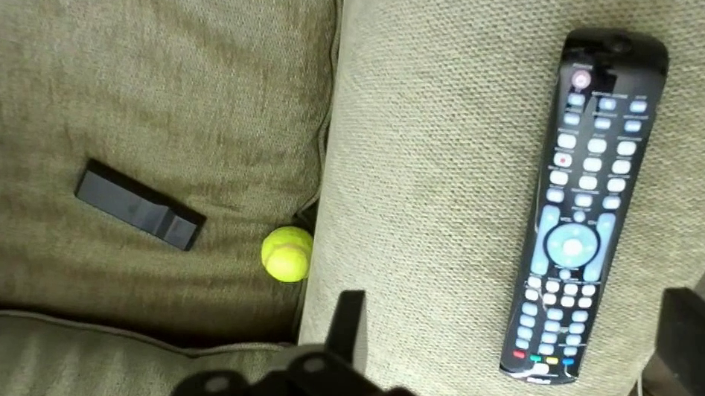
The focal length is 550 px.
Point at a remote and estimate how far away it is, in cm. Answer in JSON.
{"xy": [613, 70], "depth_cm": 24.9}
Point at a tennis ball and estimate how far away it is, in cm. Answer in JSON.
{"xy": [288, 243], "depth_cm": 62.4}
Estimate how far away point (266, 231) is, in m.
0.641
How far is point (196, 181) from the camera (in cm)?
60.2
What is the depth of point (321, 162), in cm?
62.0
